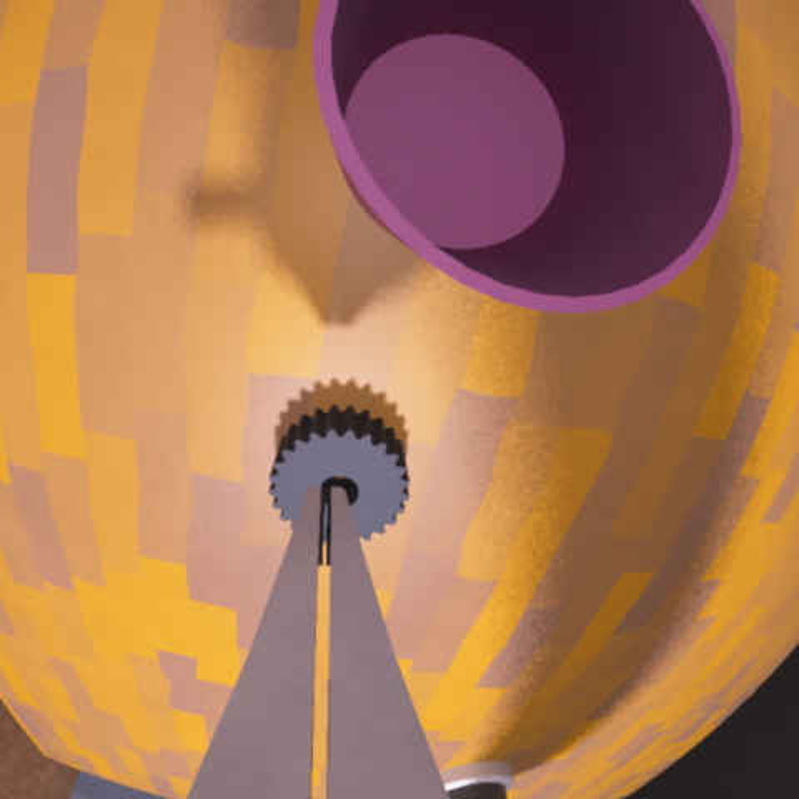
Estimate how far the mug sits to the left or right of the gripper tips. In cm, please.

right: 7

What forward distance along the tool axis separates the fingertips from the gear in cm? Number only.

4

aim check on the gear, tolerance 0.93 centimetres
(yes/no)

No.

